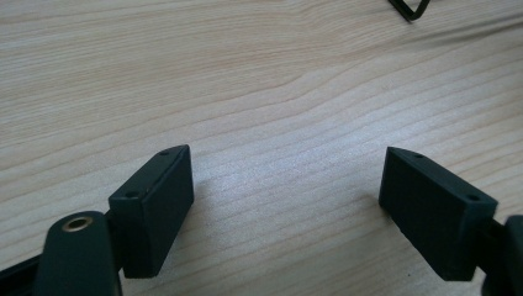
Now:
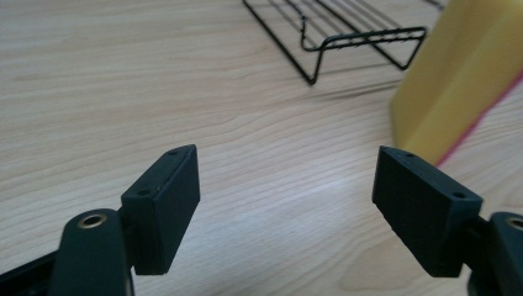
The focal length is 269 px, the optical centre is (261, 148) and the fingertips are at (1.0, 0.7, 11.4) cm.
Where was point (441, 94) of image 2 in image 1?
out of view
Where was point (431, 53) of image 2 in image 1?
out of view
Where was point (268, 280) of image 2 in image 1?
out of view
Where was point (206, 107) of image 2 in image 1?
[257, 60]
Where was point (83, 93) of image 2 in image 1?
[85, 40]
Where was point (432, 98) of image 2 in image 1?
out of view
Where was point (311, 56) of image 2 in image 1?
out of view
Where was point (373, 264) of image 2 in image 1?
out of view
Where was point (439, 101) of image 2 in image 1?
out of view
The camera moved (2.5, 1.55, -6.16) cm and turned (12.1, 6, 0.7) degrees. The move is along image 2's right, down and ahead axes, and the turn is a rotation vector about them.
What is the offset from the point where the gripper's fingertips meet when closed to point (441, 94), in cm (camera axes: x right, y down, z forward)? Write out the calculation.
Match in image 1: out of view, so can't triangulate
Estimated depth: about 15.4 cm
Right of the camera = (x - centre x) * depth / focal length = (441 - 261) * 15.4 / 269 = 10.3 cm
Down from the camera = (y - centre y) * depth / focal length = (94 - 148) * 15.4 / 269 = -3.1 cm
From the fingertips = (right, down, depth) - fingertips = (10.3, -3.1, 15.4) - (1.0, 0.7, 11.4) = (9.3, -3.8, 4.0) cm
Would closing now pinch that exact spot? no
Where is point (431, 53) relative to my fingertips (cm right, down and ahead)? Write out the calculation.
Match in image 1: out of view, so can't triangulate
Estimated depth: about 17.6 cm
Right of the camera = (x - centre x) * depth / focal length = (431 - 261) * 17.6 / 269 = 11.1 cm
Down from the camera = (y - centre y) * depth / focal length = (53 - 148) * 17.6 / 269 = -6.2 cm
From the fingertips = (right, down, depth) - fingertips = (11.1, -6.2, 17.6) - (1.0, 0.7, 11.4) = (10.1, -6.9, 6.2) cm
Would closing now pinch that exact spot? no
